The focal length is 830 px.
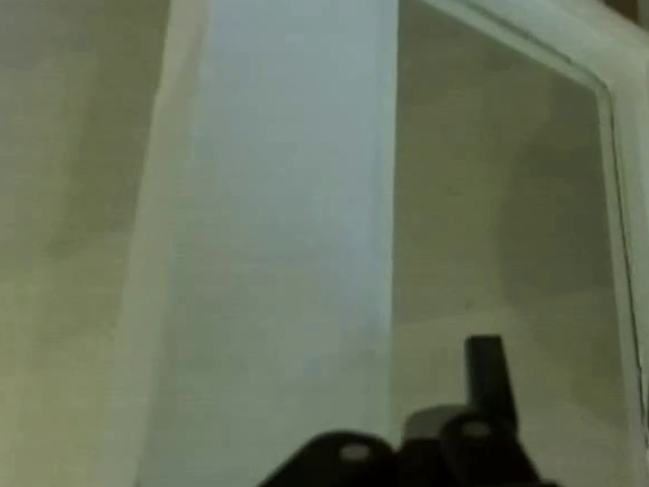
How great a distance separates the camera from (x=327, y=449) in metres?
0.118

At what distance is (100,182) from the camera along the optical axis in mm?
467

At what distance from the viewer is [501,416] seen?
12.9 cm

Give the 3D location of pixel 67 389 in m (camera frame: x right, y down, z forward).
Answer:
(-0.123, 0.071, 0.417)

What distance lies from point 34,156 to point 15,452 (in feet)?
0.518

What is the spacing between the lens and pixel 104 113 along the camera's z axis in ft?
1.591

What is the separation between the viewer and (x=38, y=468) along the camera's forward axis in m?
0.400

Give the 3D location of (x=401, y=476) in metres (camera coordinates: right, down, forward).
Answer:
(0.011, 0.035, 0.121)

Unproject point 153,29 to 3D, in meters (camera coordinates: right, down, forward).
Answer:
(-0.099, -0.126, 0.515)

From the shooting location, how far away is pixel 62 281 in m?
0.440

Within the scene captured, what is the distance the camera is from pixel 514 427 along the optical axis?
12.6cm

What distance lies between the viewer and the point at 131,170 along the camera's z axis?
0.473 meters

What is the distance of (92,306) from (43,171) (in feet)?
0.263

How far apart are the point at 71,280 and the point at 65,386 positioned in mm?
55

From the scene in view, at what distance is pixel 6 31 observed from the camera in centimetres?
49.6
